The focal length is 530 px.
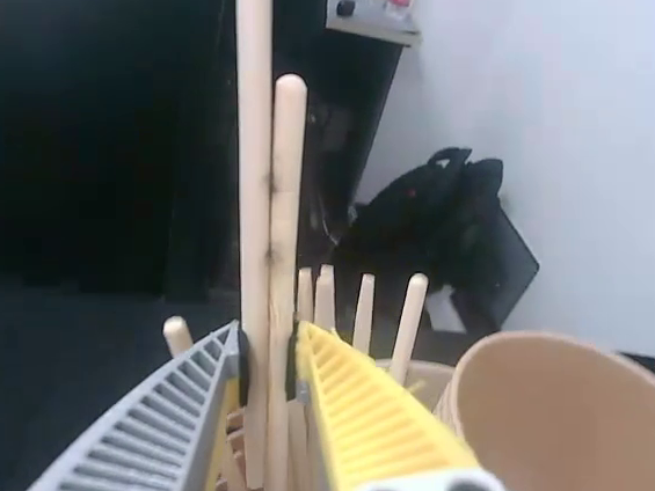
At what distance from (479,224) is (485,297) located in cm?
24.7

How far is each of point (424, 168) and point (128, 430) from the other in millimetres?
1908

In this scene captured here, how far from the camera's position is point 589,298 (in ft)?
4.424

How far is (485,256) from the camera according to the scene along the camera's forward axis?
1.788 metres

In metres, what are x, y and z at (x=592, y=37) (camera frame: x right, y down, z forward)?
(0.703, -0.551, 1.434)

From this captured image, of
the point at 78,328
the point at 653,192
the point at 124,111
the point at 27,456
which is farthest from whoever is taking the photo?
the point at 653,192

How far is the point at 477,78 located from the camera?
188.5cm

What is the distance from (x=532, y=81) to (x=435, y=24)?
47.6 cm

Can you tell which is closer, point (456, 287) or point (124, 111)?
point (124, 111)

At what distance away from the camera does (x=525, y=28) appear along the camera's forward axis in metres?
1.725

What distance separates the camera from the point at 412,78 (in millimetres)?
2078

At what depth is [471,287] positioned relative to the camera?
184.3 cm

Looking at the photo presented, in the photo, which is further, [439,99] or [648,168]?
[439,99]

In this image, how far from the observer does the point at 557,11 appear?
1.591 meters

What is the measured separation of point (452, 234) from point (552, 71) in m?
0.600

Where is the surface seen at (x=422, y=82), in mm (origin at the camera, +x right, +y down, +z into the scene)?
(365, -626, 2053)

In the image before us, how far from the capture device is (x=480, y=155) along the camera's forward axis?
1.904m

